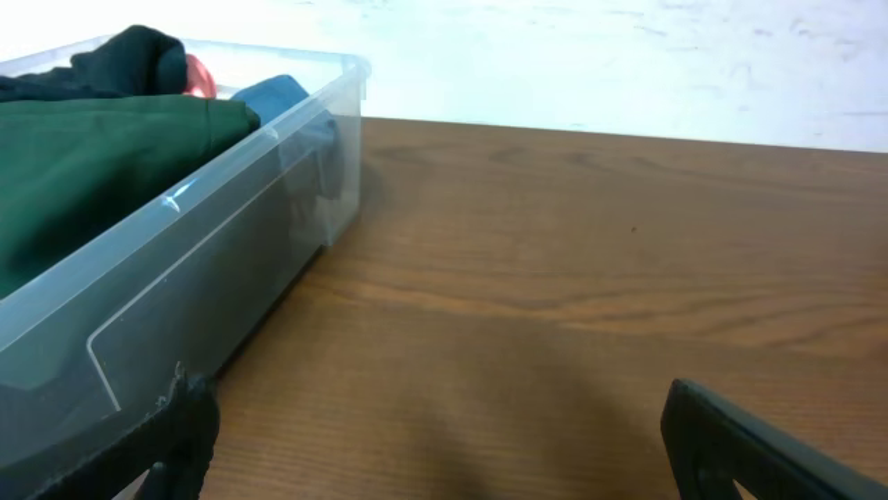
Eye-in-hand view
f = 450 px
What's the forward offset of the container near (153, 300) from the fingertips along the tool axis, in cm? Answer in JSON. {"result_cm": 10.7}
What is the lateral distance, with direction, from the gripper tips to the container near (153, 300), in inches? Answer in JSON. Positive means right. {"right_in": -5.3}
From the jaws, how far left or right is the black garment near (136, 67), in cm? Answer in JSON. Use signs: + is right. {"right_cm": -22.9}
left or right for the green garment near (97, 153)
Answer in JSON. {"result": "left"}
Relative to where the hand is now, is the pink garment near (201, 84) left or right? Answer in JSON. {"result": "left"}
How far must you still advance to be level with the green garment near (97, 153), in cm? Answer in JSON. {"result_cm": 14.6}
